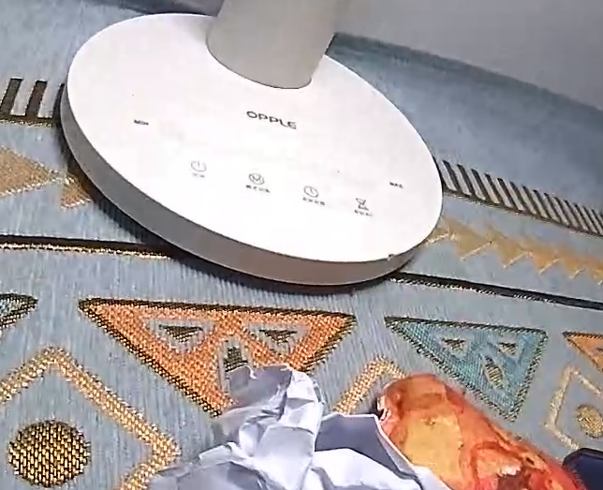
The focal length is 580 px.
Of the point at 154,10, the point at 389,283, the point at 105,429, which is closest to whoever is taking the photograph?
the point at 105,429

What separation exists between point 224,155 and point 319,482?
12.7cm

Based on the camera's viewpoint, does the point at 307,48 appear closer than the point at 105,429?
No

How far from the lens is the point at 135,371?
14.4cm

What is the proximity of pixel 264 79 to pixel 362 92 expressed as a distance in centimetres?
5.8

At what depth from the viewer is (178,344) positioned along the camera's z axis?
15.5 cm

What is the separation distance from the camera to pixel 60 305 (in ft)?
0.48

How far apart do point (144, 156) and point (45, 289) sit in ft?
0.17

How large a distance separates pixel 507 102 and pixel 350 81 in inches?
6.15

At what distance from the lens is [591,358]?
241mm

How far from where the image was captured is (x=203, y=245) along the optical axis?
6.72 inches

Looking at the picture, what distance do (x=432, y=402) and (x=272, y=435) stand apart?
2.70 inches

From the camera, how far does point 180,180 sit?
177 millimetres

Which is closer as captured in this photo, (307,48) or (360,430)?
(360,430)

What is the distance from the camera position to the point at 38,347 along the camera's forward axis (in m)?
0.14

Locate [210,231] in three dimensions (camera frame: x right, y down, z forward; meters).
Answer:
(-0.027, -0.004, 0.167)

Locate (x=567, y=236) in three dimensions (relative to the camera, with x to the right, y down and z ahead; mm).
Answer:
(157, -9, 317)

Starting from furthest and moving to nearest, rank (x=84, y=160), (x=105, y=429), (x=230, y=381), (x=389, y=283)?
(x=389, y=283) → (x=84, y=160) → (x=230, y=381) → (x=105, y=429)

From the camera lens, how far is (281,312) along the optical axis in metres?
0.18

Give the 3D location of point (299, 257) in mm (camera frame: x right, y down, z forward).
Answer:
(-1, 4, 175)

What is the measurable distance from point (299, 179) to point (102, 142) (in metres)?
0.07

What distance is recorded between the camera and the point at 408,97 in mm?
337
